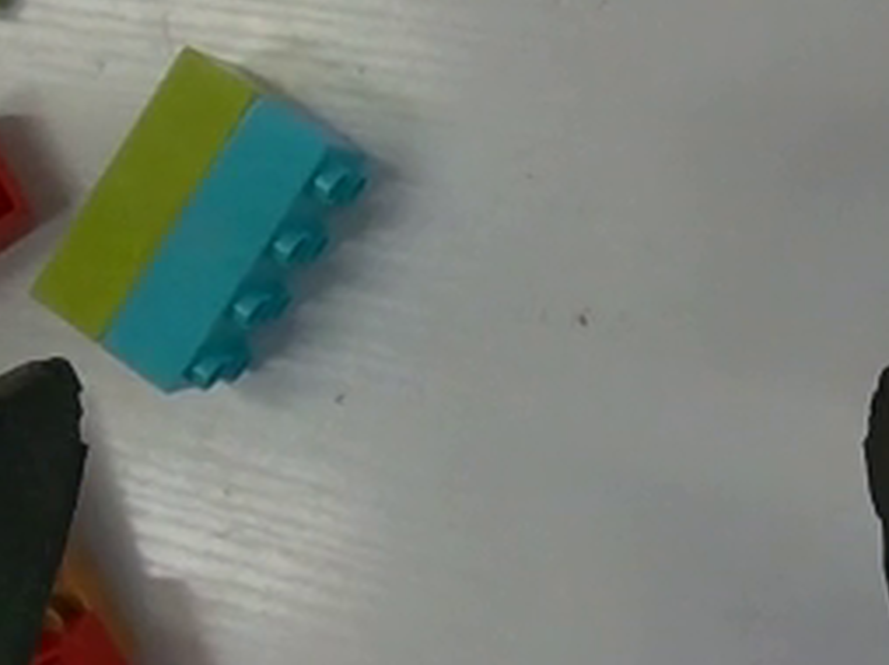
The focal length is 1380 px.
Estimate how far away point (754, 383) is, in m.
0.302
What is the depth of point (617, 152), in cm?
30.7
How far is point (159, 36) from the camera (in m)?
0.324
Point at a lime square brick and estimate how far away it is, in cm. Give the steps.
Position in the image: (197, 103)
Endpoints: (63, 316), (222, 68)
Size in pixels = √((222 - 63)² + (316 - 68)²) = 295 px
Actual size ≈ 6.3 cm
Distance from the camera = focal length · actual size / size in pixels = 1380 · 6.3 / 295 = 29.5 cm
